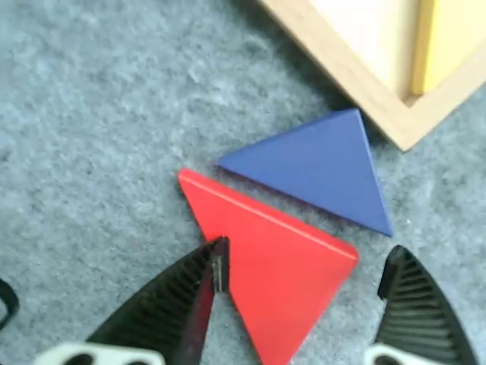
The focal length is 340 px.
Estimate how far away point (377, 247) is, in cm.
12.8
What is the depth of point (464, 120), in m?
0.11
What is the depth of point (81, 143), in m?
0.12
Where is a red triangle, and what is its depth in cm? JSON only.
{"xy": [273, 274], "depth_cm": 12.2}
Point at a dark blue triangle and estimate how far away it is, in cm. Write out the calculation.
Position in the image: (319, 168)
Edge pixels: (304, 201), (341, 110)
Size in pixels = √((341 - 304)² + (201 - 110)²) = 98 px
True size ≈ 3.1 cm
Distance = focal length · true size / size in pixels = 340 · 3.1 / 98 = 10.8 cm
